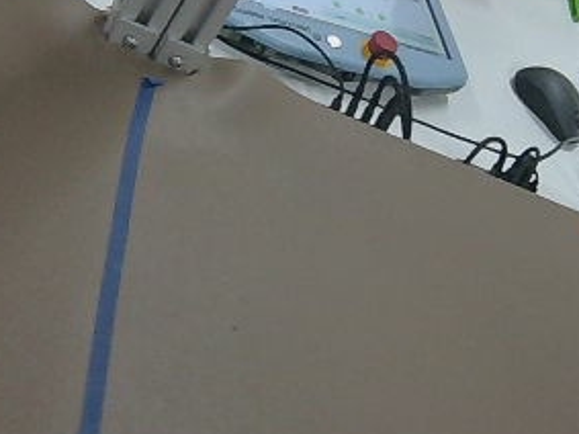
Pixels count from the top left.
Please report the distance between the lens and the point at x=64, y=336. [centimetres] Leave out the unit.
49
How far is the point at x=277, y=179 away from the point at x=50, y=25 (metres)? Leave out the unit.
0.18
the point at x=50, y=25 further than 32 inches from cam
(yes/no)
No.
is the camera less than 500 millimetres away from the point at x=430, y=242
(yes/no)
No.
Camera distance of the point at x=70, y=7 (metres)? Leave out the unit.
0.63
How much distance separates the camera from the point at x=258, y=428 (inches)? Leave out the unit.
20
